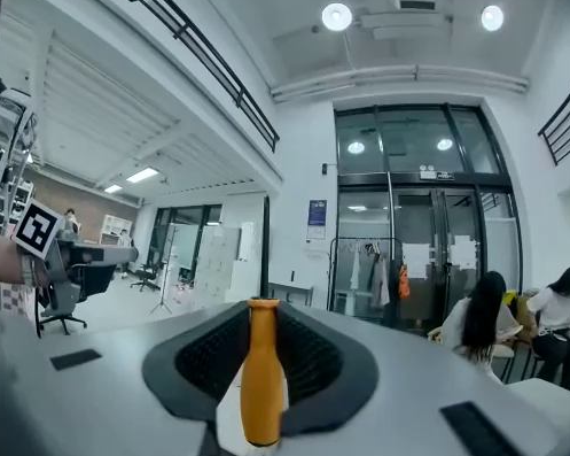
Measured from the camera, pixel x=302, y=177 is 3159 millimeters away.
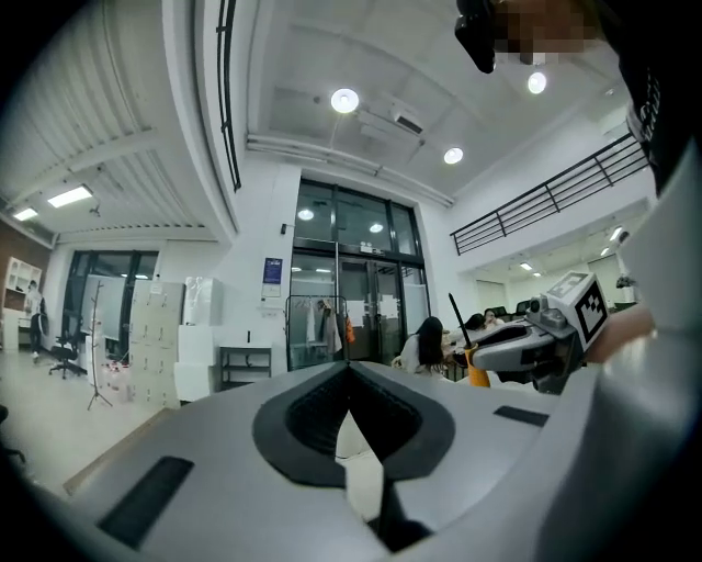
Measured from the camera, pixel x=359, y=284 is 3512 millimeters away.
